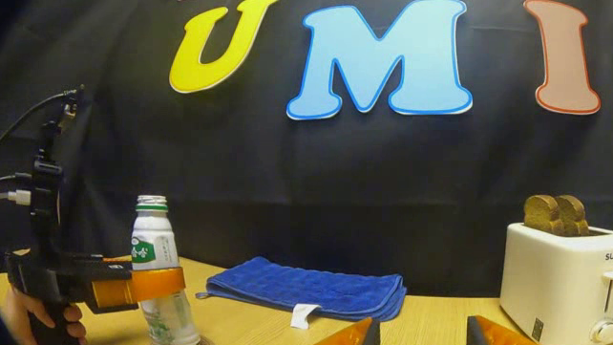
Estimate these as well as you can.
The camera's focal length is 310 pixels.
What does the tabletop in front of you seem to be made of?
Light-coloured wood
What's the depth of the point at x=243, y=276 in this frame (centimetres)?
It's about 54.2 cm away.
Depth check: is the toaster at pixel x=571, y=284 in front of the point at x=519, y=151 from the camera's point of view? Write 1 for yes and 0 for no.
1
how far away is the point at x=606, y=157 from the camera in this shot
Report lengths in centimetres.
The camera is 34.5 cm from the point at x=606, y=157.
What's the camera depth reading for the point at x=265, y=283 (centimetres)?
It's 51.7 cm away.
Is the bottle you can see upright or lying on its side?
Upright
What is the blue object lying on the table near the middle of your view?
A blue cloth or towel
